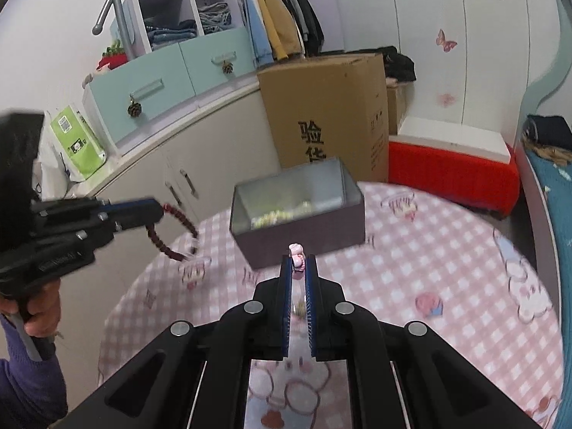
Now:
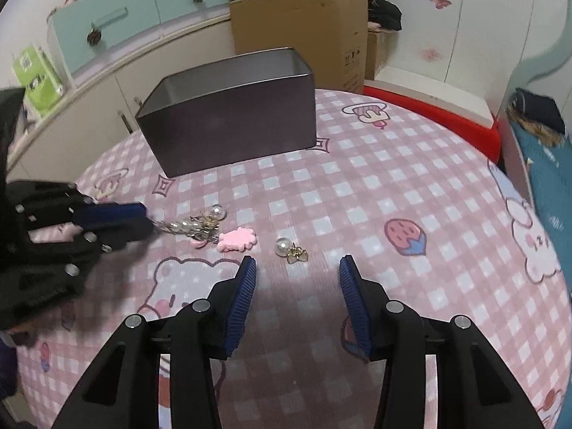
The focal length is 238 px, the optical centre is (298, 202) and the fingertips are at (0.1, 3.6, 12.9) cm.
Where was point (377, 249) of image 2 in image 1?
[411, 316]
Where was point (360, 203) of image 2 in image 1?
[399, 286]
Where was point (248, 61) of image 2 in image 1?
[304, 172]
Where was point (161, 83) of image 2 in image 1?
[235, 193]
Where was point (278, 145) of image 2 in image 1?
[338, 244]
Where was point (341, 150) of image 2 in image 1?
[383, 244]
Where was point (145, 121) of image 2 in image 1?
[239, 236]
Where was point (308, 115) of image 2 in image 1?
[360, 225]
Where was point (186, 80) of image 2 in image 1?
[255, 191]
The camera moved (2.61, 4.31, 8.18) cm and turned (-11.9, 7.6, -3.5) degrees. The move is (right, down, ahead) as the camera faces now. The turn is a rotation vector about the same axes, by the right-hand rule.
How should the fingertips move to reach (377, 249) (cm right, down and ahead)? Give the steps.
Same point in image 1: (411, 316)
Lens distortion: too large to triangulate
Depth by eye ≈ 14.0 cm
Right of the camera ≈ 4.9 cm
Down from the camera ≈ 2.9 cm
From the fingertips = (right, down, depth) - fingertips = (4.9, 2.9, 14.0) - (0.1, 3.6, 12.9) = (4.8, -0.7, 1.1) cm
Would the fingertips close on that exact spot? maybe
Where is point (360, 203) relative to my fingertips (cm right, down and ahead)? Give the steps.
Same point in image 1: (399, 286)
Lens distortion: too large to triangulate
Depth by eye ≈ 16.3 cm
Right of the camera = (x - centre x) × depth / focal length = (360 - 298) × 16.3 / 238 = 4.2 cm
Down from the camera = (y - centre y) × depth / focal length = (203 - 202) × 16.3 / 238 = 0.1 cm
From the fingertips = (right, down, depth) - fingertips = (4.2, 0.1, 16.3) - (0.1, 3.6, 12.9) = (4.1, -3.5, 3.4) cm
Would the fingertips close on that exact spot? no
